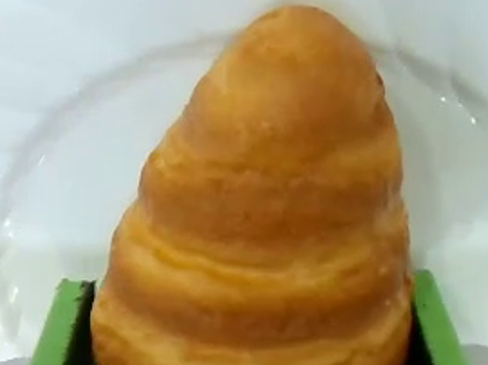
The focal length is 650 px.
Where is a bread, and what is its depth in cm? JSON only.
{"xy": [262, 244], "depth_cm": 11.1}
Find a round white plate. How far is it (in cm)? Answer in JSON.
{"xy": [4, 82], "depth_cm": 13.3}
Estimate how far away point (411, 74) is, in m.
0.127
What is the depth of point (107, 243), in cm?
15.3
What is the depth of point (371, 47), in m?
0.125
